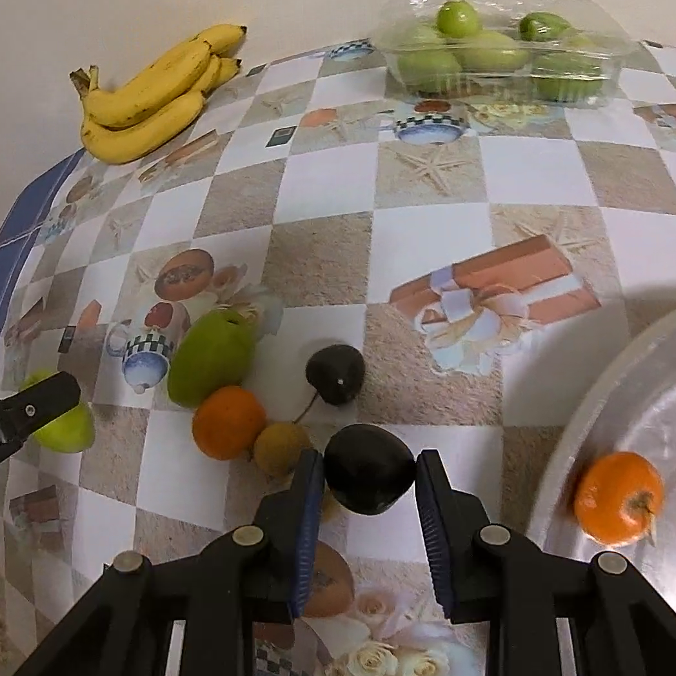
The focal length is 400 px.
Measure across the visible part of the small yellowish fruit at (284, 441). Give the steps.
Real span ≈ 2.7 cm
Opposite edges: (260, 470), (298, 425)
Apparent span = √((298 − 260)² + (470 − 425)²) = 59 px
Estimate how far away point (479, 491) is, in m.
0.158
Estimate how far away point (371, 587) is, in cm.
15.4
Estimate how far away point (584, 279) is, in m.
0.174
